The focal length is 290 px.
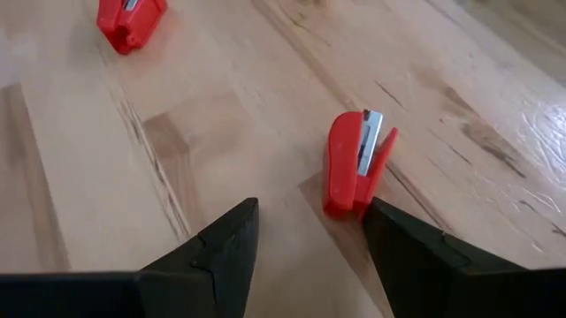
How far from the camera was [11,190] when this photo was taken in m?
0.119

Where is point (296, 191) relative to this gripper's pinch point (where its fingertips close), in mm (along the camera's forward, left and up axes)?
(4, 7, 6)

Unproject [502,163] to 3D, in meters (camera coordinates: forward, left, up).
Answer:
(0.113, -0.086, -0.001)

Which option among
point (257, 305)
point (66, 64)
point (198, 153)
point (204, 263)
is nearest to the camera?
point (204, 263)

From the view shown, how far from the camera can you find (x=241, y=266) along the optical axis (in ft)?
0.265

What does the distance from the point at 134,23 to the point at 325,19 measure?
0.095 meters

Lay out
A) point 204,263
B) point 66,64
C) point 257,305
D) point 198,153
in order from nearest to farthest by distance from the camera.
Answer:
point 204,263 < point 257,305 < point 198,153 < point 66,64

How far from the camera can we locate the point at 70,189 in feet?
0.386

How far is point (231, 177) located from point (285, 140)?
0.027 metres

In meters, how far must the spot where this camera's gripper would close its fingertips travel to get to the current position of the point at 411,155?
0.046

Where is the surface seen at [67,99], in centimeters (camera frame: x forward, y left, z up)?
(13.7, 10.6, 2.9)

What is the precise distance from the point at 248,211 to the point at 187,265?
3.3 centimetres

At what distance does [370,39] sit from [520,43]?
0.072 metres

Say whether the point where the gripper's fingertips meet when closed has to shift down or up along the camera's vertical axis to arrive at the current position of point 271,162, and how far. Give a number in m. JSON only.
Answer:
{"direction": "up", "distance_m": 0.018}

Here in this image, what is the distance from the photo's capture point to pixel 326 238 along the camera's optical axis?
105 mm

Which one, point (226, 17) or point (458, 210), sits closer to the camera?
point (458, 210)

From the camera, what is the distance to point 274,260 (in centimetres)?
10.3

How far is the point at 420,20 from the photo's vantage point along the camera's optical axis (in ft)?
0.481

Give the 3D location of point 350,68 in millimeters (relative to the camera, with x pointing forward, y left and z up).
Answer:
(136, -30, 44)

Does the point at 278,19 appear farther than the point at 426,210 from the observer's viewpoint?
Yes

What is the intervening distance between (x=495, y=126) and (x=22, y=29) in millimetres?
245

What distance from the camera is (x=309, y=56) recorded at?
0.140 meters

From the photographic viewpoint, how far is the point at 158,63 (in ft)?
0.469

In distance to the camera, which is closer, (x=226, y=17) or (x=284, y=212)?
(x=284, y=212)

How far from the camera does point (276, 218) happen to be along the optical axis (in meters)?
0.109

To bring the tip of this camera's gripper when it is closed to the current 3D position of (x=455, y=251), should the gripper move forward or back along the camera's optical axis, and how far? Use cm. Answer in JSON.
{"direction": "back", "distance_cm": 4.4}

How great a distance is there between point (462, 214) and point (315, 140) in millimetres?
63
